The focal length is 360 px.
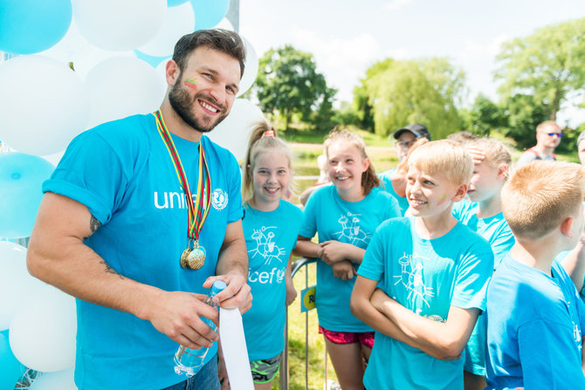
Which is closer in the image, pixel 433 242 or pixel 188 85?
pixel 188 85

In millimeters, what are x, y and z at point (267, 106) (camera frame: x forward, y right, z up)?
(56438, -3927, 13916)

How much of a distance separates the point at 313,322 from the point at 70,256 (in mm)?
3725

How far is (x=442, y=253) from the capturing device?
5.57 feet

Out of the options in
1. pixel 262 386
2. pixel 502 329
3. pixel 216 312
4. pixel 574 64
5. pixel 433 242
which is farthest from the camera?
pixel 574 64

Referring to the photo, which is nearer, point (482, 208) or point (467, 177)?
point (467, 177)

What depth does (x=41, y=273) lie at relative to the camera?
110 cm

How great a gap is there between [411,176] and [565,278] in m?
0.79

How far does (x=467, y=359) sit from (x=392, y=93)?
164 feet

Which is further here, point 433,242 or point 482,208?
point 482,208

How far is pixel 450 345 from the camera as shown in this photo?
1.56 metres

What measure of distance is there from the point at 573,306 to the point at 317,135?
4886 centimetres

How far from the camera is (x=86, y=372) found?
133 centimetres

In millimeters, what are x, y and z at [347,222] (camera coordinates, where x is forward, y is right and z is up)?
(2461, 382, -186)

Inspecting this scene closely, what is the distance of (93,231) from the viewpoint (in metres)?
1.17

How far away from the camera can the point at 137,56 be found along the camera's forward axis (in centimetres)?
234

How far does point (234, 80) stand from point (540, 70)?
186 feet

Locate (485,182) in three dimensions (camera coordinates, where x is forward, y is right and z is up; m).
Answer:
(2.27, 1.23, 0.08)

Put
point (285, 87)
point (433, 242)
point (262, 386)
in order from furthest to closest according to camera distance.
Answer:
point (285, 87)
point (262, 386)
point (433, 242)

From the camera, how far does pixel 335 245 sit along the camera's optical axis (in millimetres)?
2307

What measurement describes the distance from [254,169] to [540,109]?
174 ft

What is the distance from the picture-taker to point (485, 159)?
91.7 inches

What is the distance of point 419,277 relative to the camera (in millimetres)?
1728
